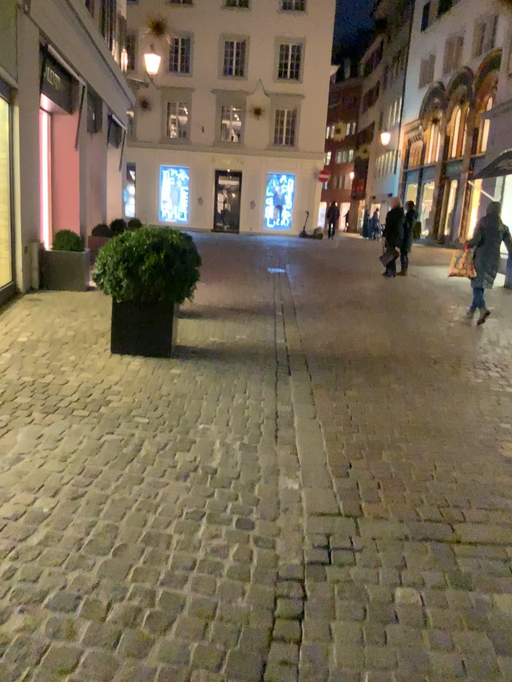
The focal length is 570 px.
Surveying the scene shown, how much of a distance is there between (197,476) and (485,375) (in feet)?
9.82

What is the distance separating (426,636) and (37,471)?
177 cm

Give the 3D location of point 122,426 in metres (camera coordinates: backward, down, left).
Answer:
(-3.24, 0.53, 0.75)

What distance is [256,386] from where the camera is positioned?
4219 mm

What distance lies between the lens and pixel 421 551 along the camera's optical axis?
2.27 metres

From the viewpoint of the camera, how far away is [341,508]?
8.45 ft

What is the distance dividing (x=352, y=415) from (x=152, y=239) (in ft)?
6.75

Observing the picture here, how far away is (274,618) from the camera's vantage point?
187 centimetres

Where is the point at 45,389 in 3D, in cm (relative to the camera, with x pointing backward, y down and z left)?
(-369, 36, 136)

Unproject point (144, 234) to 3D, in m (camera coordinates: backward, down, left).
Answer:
(-4.49, -0.78, 0.88)

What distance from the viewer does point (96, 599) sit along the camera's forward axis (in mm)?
1839

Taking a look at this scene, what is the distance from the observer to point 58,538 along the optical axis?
2.13 meters

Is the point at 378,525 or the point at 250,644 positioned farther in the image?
the point at 378,525

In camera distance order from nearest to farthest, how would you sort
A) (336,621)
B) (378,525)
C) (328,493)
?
(336,621), (378,525), (328,493)

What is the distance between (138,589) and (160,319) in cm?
289

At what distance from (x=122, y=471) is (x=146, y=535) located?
1.78ft

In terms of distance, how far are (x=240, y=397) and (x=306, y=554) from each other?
5.97 ft

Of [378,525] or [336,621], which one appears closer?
[336,621]

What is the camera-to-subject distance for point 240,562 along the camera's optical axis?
2135 mm

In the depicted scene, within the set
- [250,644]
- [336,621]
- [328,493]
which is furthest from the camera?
[328,493]

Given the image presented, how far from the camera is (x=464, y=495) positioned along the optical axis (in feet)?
8.98

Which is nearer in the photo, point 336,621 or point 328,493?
point 336,621

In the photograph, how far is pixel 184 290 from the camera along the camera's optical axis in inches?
186
